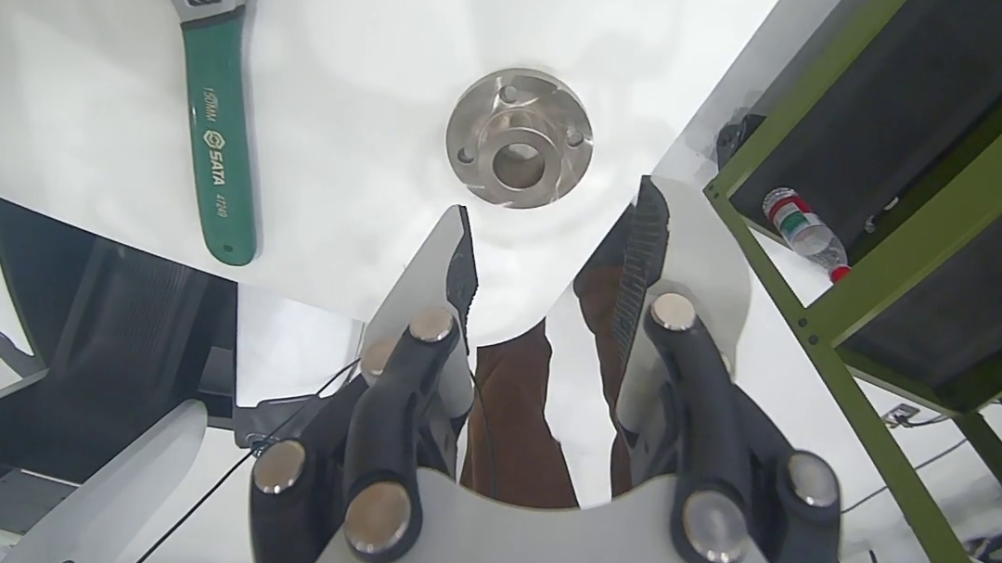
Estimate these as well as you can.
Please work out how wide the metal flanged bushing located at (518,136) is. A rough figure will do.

2 in

